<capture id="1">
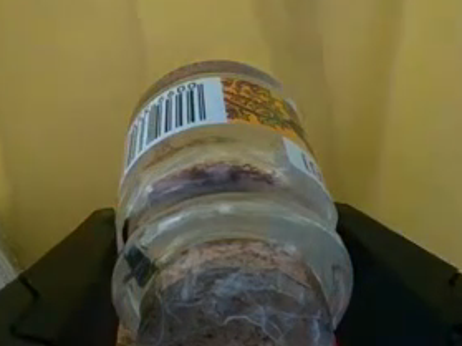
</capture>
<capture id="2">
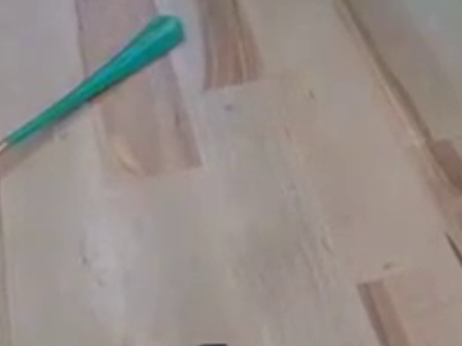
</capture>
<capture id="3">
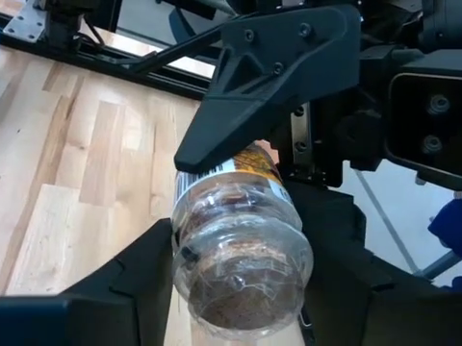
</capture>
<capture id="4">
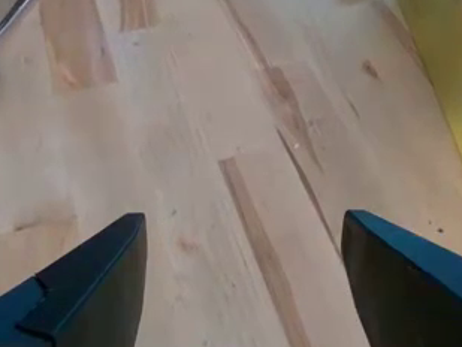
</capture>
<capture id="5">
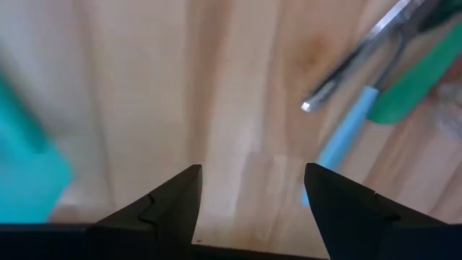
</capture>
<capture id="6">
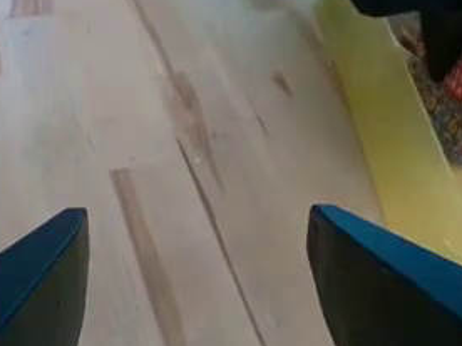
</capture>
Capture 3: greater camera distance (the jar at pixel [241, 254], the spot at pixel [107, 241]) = the spot at pixel [107, 241]
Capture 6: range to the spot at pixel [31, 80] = 0.31 m
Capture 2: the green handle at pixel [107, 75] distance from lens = 0.39 m
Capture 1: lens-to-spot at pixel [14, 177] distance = 0.18 m
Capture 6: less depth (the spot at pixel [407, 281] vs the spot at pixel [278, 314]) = the spot at pixel [407, 281]
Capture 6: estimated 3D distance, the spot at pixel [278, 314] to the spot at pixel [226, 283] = 0.03 m
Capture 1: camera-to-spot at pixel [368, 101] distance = 0.17 m
